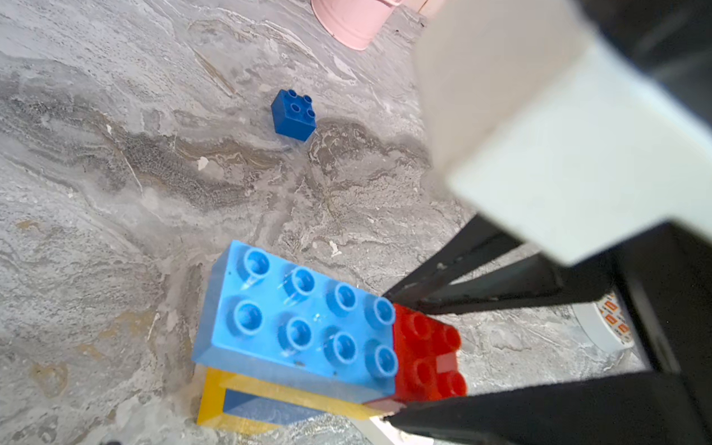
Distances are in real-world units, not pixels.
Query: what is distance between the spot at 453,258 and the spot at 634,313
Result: Somewhere around 5.3 cm.
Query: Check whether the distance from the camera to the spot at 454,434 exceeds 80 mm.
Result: yes
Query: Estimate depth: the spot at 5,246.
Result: About 15.9 cm.
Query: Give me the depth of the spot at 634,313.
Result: It's about 12.5 cm away.
